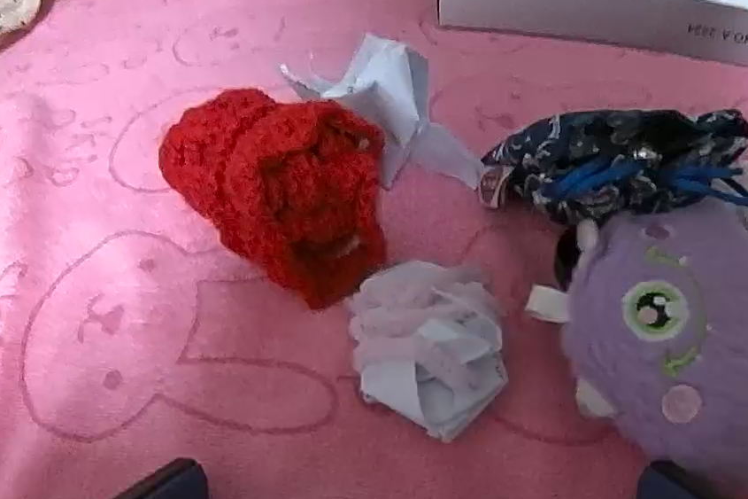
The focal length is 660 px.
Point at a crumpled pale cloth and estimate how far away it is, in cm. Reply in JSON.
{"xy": [429, 343], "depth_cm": 16.0}
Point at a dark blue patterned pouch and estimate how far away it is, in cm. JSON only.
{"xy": [620, 161], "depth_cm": 14.9}
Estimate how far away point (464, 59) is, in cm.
30.4
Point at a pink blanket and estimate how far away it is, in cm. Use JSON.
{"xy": [9, 219], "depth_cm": 22.0}
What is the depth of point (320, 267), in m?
0.18
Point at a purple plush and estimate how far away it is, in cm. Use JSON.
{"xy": [686, 334], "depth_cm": 14.7}
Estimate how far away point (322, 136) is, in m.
0.17
